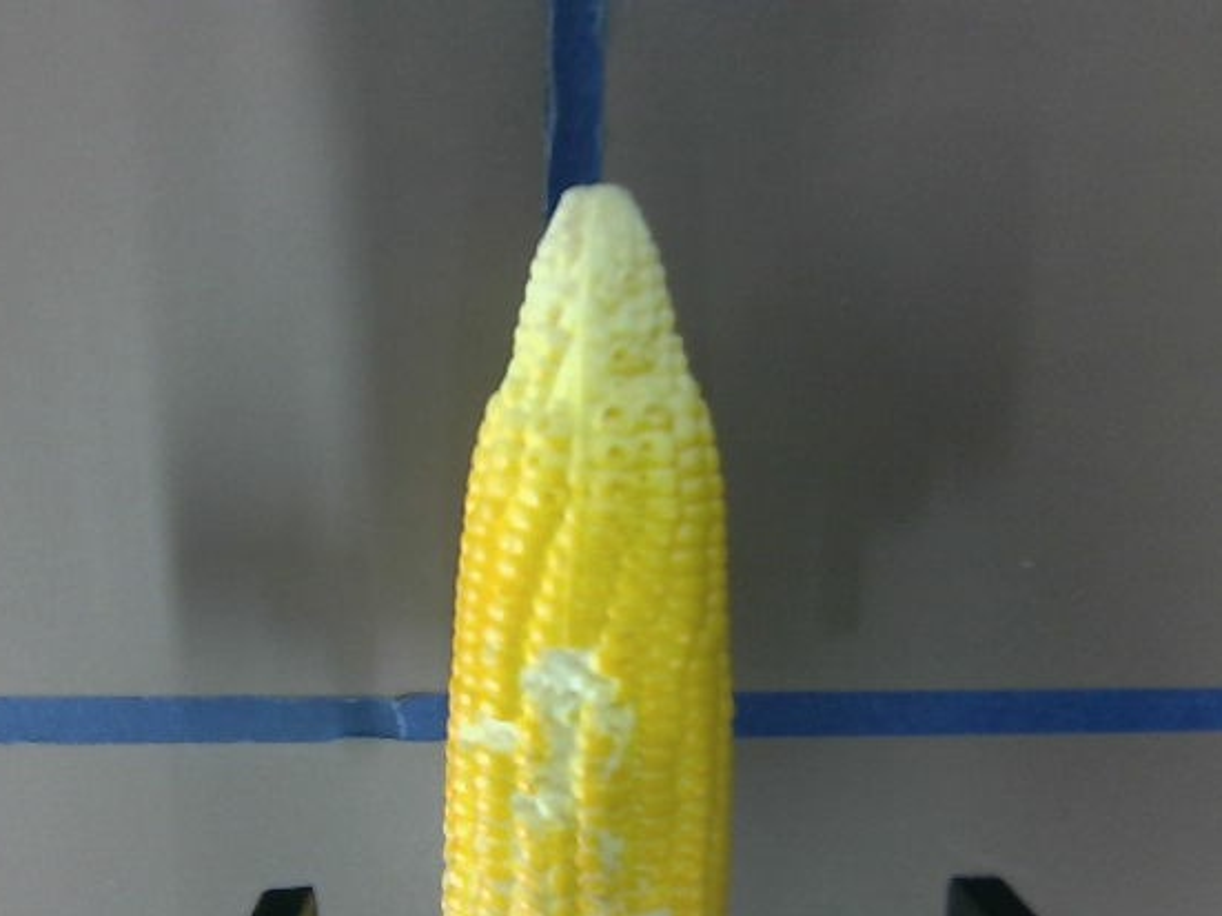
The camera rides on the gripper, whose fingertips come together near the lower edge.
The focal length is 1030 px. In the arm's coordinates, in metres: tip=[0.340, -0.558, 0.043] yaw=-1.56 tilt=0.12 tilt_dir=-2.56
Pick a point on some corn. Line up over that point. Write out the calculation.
Corn: at (595, 668)
Spot straight below the gripper: (624, 905)
Offset right in the picture ≈ -0.005 m
Offset up in the picture ≈ 0.040 m
Picture right, in the arm's axes = (cos(yaw), sin(yaw)) = (cos(-1.56), sin(-1.56)) = (0.011, -1.000)
Picture up, in the arm's axes = (-sin(yaw), cos(yaw)) = (1.000, 0.011)
Move = offset right * picture right + offset up * picture up = -0.005 * (0.011, -1.000) + 0.040 * (1.000, 0.011) = (0.040, 0.005) m
Goal = tip + move = (0.340, -0.558) + (0.040, 0.005) = (0.380, -0.553) m
Distance to move = sqrt(0.040^2 + 0.005^2) = 0.040 m
Lined up already (within 0.02 m)? 0.040 >= 0.02, so no
